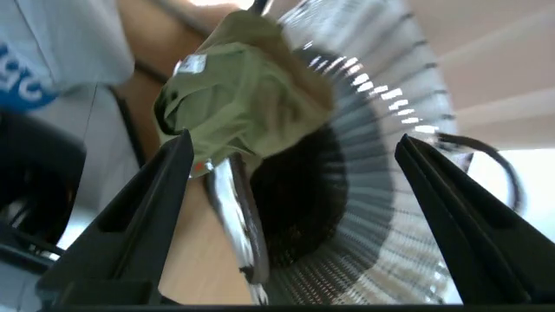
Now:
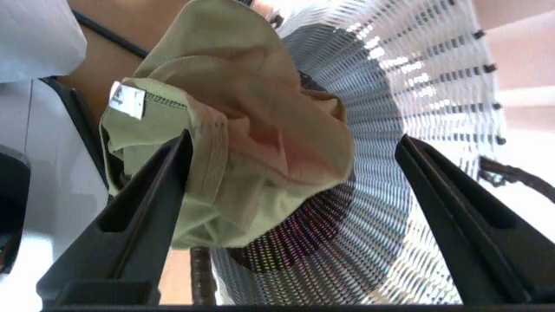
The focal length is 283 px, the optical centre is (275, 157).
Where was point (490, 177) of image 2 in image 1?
[446, 146]
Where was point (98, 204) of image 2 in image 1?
hidden
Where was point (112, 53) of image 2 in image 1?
[146, 79]
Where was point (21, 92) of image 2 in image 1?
[86, 95]
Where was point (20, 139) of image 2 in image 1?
[81, 129]
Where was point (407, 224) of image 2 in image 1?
[393, 204]
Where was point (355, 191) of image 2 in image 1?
[349, 186]
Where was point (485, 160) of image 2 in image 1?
[442, 135]
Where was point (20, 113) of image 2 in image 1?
[85, 111]
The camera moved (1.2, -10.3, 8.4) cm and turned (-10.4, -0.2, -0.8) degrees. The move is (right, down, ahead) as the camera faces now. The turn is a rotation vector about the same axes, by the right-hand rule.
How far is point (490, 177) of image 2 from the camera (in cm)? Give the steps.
Same point in image 1: (446, 146)
Lens distortion: small
With the camera's turn undone = (446, 146) rotated by (10.4, 0.2, 0.8) degrees = (452, 96)
Parallax in y = 96 - 177 = -81 px
Pixels from centre = 96 - 157 = -61 px
Depth = (focal length * move down - pixels from centre * move ahead) / parallax = (283 * (-10.3) - (-61) * 8.4) / (-81) = (-2914.9 - (-512.4)) / (-81) = -2402.5 / (-81) = 29.7 cm
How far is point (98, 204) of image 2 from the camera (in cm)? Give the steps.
Same point in image 1: hidden, so can't triangulate
Estimated depth: about 40.5 cm
